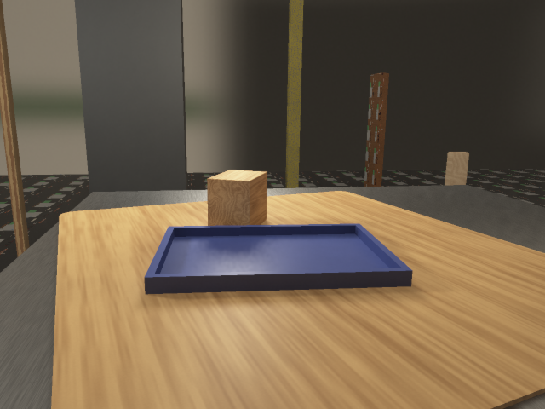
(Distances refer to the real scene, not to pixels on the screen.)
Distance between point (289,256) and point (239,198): 86 mm
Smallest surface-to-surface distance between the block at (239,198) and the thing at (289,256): 6 mm
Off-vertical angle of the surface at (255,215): 0 degrees
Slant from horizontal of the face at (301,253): 0 degrees
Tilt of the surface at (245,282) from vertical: 0 degrees
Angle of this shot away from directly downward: 77 degrees
